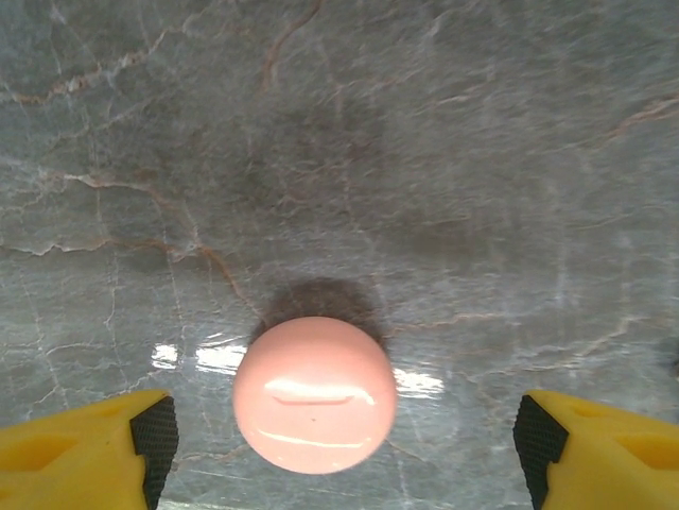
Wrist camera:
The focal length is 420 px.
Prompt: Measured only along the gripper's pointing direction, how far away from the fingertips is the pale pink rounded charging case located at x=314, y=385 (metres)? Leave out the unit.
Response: 0.020

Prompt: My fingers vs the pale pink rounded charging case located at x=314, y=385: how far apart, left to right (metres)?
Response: 0.009 left

